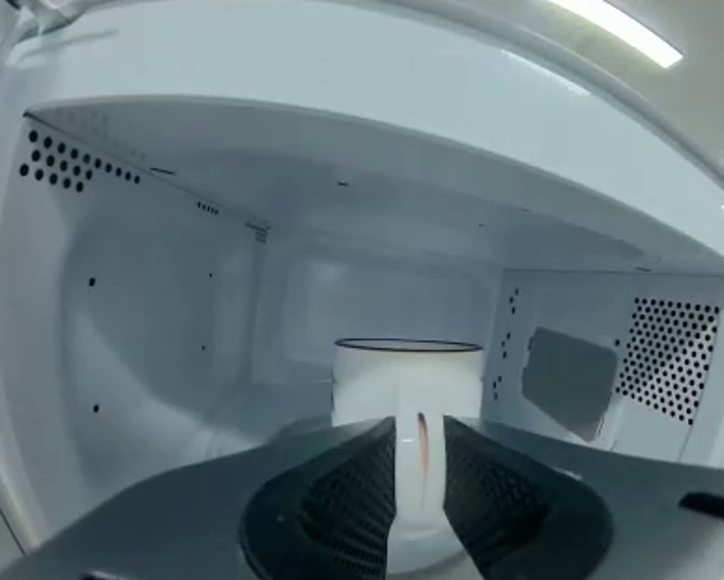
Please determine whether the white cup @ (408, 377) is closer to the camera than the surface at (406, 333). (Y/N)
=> Y
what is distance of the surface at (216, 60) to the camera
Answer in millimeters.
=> 47 mm
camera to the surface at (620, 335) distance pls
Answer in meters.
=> 0.139 m
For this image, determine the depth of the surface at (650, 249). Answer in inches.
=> 3.1 in
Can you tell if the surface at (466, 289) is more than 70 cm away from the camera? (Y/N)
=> N
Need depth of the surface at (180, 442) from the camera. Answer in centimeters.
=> 17.6 cm
